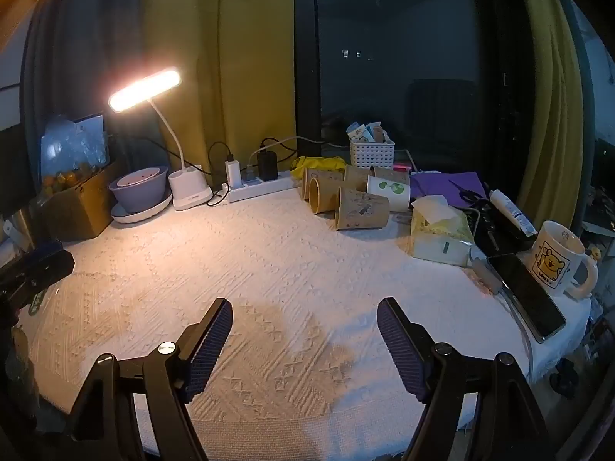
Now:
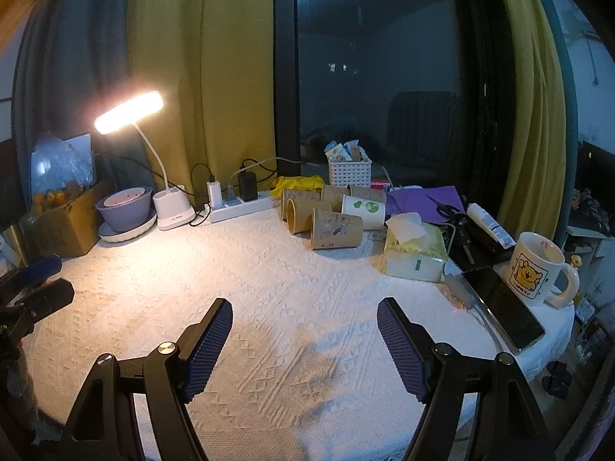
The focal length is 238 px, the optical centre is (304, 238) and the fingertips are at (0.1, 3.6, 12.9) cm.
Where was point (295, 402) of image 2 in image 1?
[324, 389]
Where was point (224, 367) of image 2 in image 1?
[248, 351]
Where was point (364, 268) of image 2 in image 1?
[391, 249]
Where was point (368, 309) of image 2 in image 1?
[398, 291]
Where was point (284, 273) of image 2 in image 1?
[309, 252]
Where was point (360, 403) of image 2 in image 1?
[393, 391]
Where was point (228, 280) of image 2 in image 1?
[249, 259]
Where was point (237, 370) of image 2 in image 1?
[262, 355]
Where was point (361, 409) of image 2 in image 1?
[395, 397]
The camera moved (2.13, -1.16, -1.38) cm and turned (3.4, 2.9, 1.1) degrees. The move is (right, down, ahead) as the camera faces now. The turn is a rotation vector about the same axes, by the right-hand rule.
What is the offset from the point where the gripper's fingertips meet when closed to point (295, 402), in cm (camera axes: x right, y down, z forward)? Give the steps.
In image 1: (324, 389)
Lens distortion: too large to triangulate
Depth ≈ 18.8 cm
Right of the camera ≈ -0.9 cm
Down from the camera ≈ 15.6 cm
Offset = (right, down, depth) - fingertips = (-0.9, 15.6, 18.8) - (0.1, 3.6, 12.9) = (-1.0, 12.0, 5.9) cm
Between the fingers? no
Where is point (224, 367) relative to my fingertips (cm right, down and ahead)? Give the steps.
In image 1: (248, 351)
Lens distortion: too large to triangulate
Depth ≈ 21.9 cm
Right of the camera ≈ -8.6 cm
Down from the camera ≈ 13.9 cm
Offset = (right, down, depth) - fingertips = (-8.6, 13.9, 21.9) - (0.1, 3.6, 12.9) = (-8.7, 10.3, 9.0) cm
Between the fingers? no
